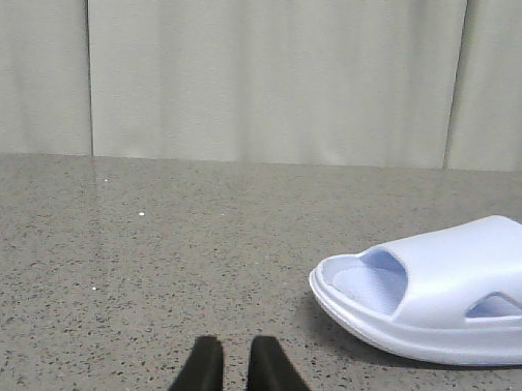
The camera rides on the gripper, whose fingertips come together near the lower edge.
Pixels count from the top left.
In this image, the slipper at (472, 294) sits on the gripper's right.
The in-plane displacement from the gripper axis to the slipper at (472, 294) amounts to 12 centimetres to the right and 5 centimetres down.
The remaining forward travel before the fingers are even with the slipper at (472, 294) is 13 centimetres.
